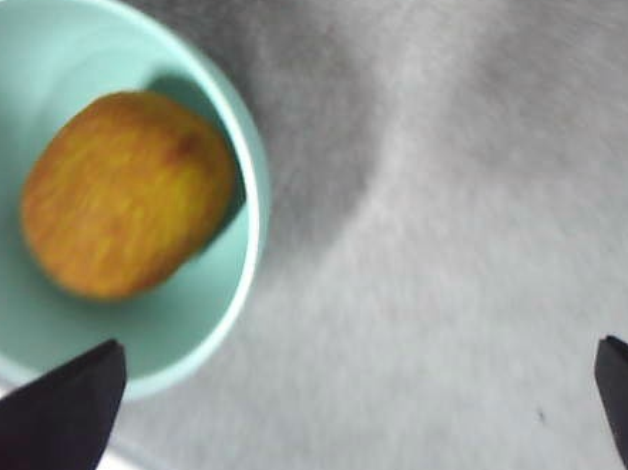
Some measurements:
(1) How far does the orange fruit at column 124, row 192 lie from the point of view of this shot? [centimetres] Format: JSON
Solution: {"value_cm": 19.8}
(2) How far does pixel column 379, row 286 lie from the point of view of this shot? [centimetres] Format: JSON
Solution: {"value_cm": 23.3}
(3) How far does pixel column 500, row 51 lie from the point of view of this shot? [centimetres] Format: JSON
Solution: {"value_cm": 20.3}
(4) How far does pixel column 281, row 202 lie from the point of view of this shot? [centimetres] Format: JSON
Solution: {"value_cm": 23.5}
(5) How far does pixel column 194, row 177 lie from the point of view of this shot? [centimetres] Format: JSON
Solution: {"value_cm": 19.9}
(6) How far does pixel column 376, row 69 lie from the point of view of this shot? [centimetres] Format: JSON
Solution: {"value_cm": 21.4}
